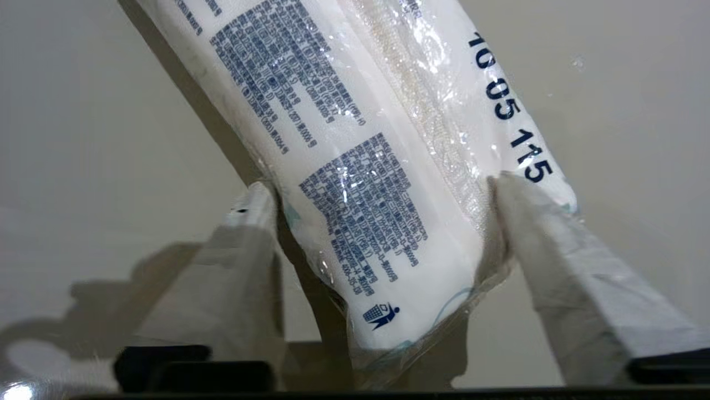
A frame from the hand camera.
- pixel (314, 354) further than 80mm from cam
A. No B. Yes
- B.
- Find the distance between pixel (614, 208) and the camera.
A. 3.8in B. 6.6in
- B.
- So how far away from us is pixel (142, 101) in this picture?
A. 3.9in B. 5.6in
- B.
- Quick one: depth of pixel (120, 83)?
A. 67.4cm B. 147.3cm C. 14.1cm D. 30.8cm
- C.
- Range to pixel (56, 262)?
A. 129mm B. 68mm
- A.
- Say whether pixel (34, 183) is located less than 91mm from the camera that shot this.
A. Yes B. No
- B.
